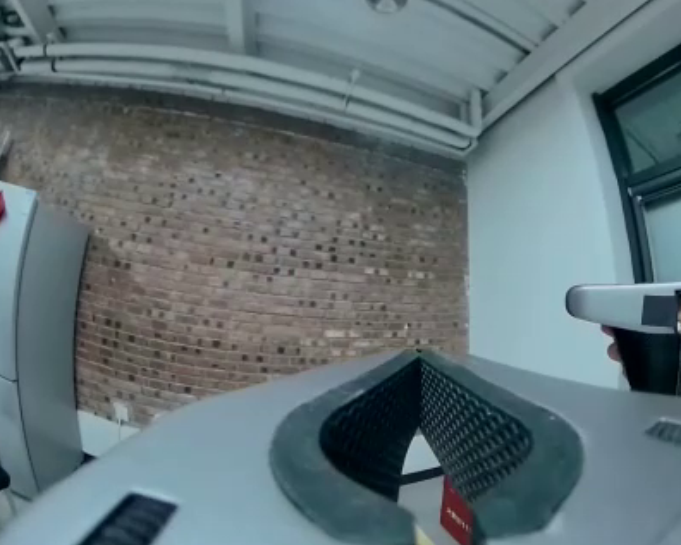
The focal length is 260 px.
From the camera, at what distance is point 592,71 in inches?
28.41

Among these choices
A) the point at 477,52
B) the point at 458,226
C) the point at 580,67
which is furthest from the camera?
the point at 458,226

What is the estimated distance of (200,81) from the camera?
4.520ft

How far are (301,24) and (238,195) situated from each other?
114.0 cm

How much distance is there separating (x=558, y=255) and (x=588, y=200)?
1.118 feet

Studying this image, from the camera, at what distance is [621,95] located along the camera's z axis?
726mm

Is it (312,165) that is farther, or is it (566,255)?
(312,165)

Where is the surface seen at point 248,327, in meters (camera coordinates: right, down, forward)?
(-0.535, 0.322, 1.553)

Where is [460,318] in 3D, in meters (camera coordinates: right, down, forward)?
(0.860, 0.371, 1.783)

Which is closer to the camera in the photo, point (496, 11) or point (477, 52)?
point (496, 11)

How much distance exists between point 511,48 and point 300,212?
1.761 metres

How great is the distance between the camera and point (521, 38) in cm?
89.8

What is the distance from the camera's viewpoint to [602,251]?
31.27 inches

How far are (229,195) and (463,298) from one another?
69.10 inches

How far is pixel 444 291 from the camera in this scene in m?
1.778

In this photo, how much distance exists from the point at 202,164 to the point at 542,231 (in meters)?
2.126

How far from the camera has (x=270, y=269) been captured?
5.239ft

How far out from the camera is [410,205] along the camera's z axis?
1.784 meters

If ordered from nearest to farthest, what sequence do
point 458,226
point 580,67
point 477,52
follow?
point 580,67
point 477,52
point 458,226

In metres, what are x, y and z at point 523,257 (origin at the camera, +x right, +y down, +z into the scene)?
(1.085, -0.059, 1.296)

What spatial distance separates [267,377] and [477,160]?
2.150 m

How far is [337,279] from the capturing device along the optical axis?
1661mm
